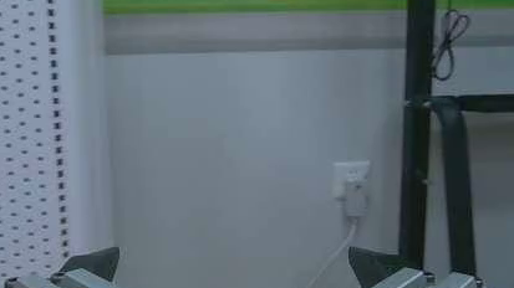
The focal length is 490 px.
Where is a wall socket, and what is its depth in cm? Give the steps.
Position in the image: (352, 171)
Edge pixels: (332, 180), (367, 180)
Span in pixels = 367 - 332 = 35 px
Actual span ≈ 8.0 cm
Distance = focal length * actual span / span in pixels = 490 * 8.0 / 35 = 112.0 cm
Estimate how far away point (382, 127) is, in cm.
113.0
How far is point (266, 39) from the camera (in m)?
1.082
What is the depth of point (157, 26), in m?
1.060
